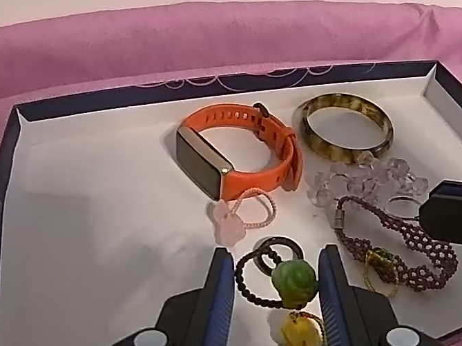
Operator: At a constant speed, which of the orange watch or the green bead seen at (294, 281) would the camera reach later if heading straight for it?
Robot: the orange watch
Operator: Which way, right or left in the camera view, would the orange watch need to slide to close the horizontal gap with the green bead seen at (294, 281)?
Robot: right
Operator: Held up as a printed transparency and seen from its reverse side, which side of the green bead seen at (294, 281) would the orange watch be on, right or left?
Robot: right
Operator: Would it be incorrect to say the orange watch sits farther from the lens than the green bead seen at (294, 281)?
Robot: no
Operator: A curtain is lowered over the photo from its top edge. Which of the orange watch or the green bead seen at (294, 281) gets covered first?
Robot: the orange watch
